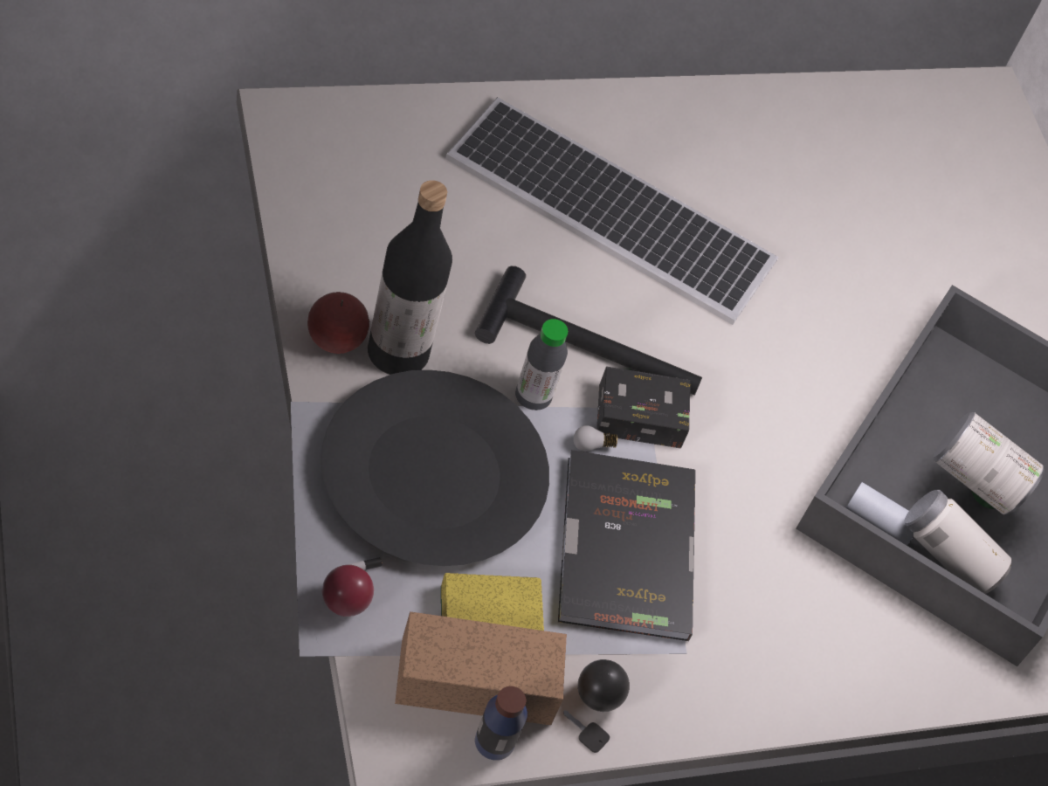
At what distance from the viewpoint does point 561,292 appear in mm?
2443

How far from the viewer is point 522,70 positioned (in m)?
3.605

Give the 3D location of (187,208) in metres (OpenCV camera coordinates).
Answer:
(-0.570, -0.313, 3.281)

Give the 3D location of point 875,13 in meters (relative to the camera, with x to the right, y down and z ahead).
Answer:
(0.702, -0.757, 3.869)

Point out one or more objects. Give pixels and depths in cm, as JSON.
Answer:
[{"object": "box", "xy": [479, 665], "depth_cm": 205.3}, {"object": "key", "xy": [590, 734], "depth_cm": 210.2}]

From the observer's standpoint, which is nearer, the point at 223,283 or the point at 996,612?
the point at 996,612

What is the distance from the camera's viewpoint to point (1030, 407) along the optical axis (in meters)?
2.472

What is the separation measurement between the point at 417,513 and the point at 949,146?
3.280ft

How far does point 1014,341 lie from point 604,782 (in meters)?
0.887

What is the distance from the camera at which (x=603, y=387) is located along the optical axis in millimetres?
2336

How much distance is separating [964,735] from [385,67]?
156.4 cm

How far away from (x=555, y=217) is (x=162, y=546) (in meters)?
0.849

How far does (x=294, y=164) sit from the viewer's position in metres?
2.482

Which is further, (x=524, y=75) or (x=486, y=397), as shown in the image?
(x=524, y=75)

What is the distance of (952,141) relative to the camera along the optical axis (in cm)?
272.1

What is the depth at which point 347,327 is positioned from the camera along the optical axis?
227.9 centimetres

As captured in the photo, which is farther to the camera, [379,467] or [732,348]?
[732,348]

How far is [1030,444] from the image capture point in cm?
243.8
